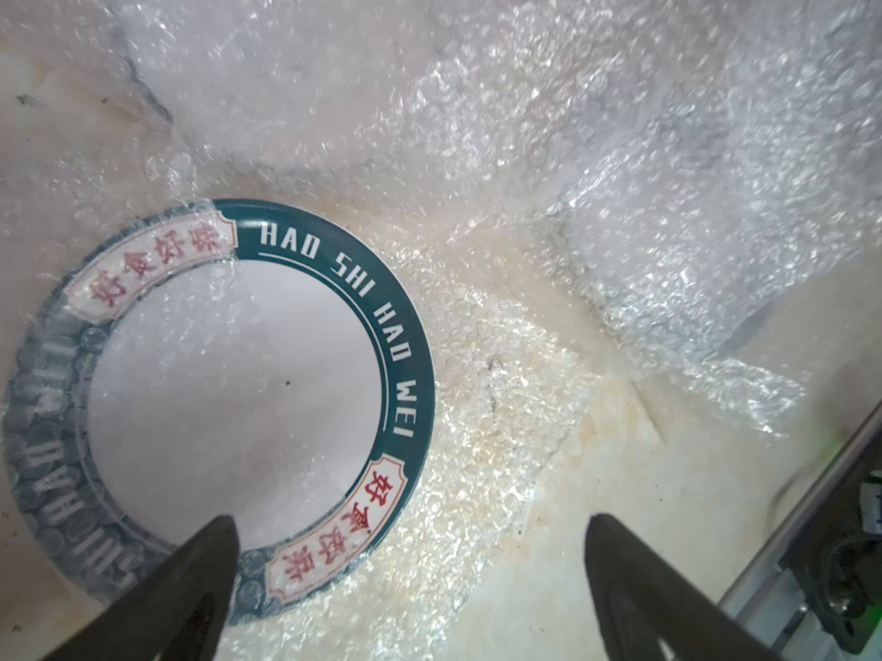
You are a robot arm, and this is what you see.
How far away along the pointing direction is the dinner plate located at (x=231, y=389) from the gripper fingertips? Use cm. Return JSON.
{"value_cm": 9.4}

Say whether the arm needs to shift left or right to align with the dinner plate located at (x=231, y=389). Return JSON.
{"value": "left"}

